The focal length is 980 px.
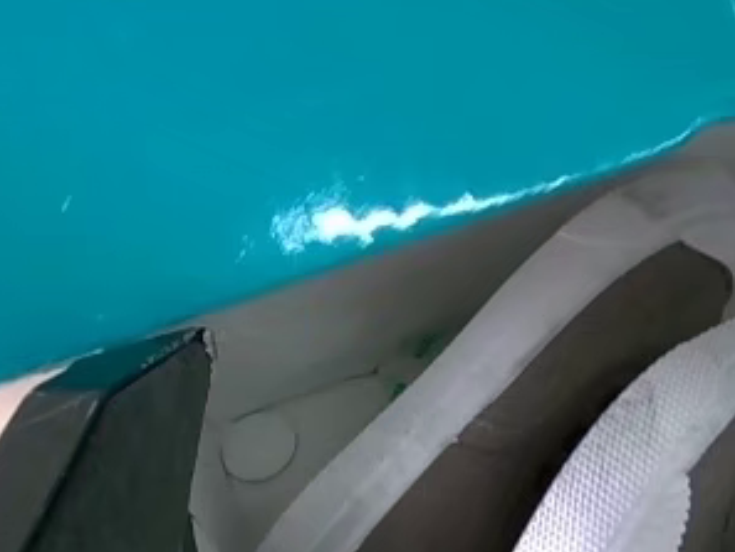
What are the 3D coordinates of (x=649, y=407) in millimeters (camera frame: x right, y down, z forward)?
(51, 24, 171)

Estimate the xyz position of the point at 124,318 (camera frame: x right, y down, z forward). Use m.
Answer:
(-0.022, 0.004, 0.093)

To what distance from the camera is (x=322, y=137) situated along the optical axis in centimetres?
9.7

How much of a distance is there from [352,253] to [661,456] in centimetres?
9.1

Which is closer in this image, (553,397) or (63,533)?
(63,533)

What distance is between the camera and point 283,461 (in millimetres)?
248

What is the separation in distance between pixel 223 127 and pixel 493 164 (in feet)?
0.087

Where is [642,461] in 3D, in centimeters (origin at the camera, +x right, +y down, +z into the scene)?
(4.7, 3.2, 16.3)

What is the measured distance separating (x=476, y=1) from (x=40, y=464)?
0.199ft

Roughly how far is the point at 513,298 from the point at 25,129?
5.34 inches

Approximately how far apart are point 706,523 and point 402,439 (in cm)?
6.5

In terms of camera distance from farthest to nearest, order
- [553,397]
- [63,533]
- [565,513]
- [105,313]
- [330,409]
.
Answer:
1. [330,409]
2. [553,397]
3. [565,513]
4. [105,313]
5. [63,533]

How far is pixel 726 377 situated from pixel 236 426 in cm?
13.3

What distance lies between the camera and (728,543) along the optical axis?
179 mm

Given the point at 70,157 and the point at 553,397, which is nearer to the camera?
the point at 70,157

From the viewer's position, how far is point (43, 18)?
9.7 centimetres

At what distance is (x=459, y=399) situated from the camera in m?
0.206

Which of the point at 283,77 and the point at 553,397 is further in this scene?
the point at 553,397

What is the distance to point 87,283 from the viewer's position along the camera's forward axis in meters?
0.093

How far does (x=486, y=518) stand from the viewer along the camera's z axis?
199mm

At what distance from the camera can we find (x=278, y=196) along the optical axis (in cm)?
9.6

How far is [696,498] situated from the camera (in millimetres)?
164

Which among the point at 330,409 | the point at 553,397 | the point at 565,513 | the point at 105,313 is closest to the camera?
the point at 105,313
